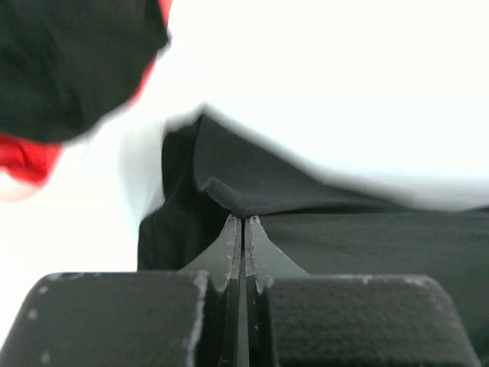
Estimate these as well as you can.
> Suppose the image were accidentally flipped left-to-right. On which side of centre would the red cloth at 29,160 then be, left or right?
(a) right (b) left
(a) right
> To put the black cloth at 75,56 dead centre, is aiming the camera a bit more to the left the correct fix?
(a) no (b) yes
(b) yes
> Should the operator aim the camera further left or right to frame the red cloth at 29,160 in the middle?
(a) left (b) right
(a) left
